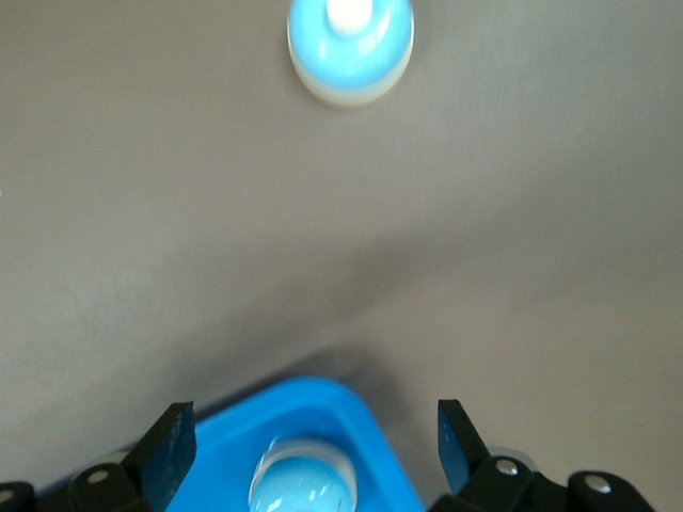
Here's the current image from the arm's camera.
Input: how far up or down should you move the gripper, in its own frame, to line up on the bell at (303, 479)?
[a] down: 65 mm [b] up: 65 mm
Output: a
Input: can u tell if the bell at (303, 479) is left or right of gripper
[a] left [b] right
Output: a
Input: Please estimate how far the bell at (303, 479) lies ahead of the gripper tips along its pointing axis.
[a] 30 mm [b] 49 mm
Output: b
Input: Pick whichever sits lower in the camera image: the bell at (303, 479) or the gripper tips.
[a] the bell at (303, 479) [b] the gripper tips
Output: a
